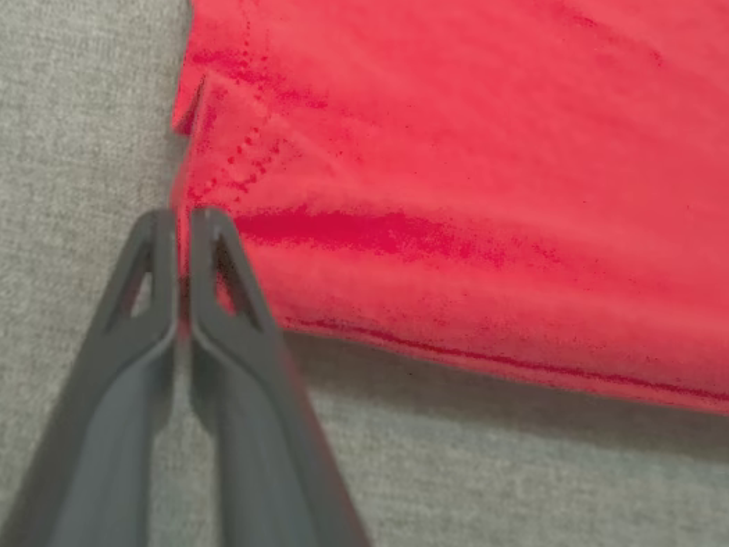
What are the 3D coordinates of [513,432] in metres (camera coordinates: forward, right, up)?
(0.146, 0.027, -0.030)

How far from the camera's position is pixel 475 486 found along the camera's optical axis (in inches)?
5.44

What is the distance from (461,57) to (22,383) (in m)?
0.13

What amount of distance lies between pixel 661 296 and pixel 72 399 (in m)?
0.14

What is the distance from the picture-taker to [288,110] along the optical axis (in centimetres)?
14.7

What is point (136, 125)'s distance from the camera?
134mm

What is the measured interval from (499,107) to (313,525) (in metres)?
0.14

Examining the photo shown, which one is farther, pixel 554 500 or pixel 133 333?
pixel 554 500

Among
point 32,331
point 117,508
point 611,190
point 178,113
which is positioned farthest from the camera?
point 611,190

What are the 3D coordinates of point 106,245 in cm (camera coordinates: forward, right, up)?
(12.1, -4.8, 0.5)

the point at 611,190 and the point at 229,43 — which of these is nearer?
the point at 229,43

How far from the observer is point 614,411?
6.25 inches

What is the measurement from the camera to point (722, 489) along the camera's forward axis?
0.16 meters

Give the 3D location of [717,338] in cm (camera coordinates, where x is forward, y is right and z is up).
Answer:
(15.9, 6.7, -1.2)

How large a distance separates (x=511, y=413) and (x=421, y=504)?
27mm

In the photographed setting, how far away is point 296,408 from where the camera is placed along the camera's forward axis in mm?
75

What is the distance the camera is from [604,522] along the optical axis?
5.80 inches

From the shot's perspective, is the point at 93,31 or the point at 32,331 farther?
the point at 93,31

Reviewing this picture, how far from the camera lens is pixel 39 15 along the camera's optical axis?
134 mm

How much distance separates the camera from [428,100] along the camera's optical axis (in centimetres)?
17.0

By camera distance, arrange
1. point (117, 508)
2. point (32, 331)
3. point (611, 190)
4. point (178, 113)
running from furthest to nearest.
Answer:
point (611, 190)
point (178, 113)
point (32, 331)
point (117, 508)

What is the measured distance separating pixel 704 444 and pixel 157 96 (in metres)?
0.13

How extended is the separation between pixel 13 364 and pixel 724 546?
0.455 feet
